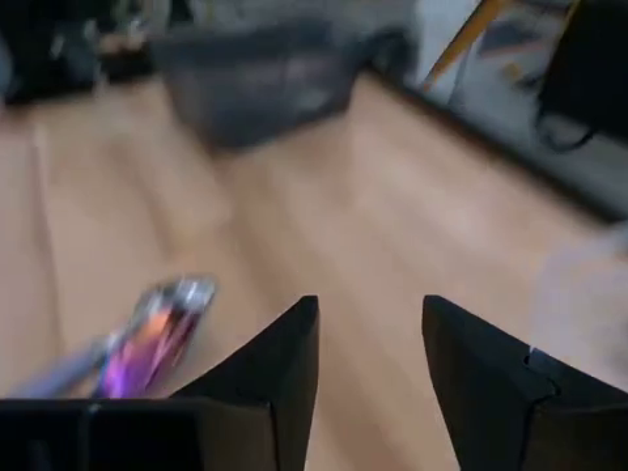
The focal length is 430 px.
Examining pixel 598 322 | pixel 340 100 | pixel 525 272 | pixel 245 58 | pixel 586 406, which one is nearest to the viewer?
pixel 586 406

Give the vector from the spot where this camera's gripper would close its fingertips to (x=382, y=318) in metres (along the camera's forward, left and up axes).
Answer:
(0.162, -0.028, -0.034)

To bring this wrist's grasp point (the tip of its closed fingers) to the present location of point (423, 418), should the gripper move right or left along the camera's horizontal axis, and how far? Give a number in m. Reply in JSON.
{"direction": "right", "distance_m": 0.042}

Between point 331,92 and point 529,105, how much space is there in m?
2.254

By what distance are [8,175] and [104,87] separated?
0.589ft

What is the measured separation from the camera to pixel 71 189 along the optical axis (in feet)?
1.219

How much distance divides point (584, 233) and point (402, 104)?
25.3cm

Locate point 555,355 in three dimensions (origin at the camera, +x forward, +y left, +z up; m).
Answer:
(0.249, -0.147, -0.073)

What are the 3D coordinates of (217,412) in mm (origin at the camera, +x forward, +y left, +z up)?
(35, 8, -14)

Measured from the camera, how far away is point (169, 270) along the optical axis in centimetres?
30.2

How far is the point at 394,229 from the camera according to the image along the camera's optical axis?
0.333 metres

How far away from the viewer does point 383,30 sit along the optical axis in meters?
0.558

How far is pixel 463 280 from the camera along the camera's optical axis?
11.53 inches

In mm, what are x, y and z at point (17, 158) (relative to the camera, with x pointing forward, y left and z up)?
(407, 275, 71)

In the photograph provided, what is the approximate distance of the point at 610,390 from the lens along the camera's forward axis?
0.196 ft

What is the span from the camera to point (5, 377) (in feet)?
0.798

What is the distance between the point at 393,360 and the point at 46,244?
26.4cm

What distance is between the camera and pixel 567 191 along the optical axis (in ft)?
1.158

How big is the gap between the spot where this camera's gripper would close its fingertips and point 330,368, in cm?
14.8

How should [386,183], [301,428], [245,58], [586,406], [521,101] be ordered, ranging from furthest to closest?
1. [521,101]
2. [245,58]
3. [386,183]
4. [301,428]
5. [586,406]

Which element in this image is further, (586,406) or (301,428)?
(301,428)

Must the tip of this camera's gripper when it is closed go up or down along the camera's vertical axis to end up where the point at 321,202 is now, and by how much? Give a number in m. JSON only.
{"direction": "up", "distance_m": 0.047}

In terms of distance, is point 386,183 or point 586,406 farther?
point 386,183

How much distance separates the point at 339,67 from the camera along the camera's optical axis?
44.0cm

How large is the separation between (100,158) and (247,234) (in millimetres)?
182

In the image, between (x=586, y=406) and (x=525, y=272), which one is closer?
(x=586, y=406)

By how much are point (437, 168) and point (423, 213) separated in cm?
7.2
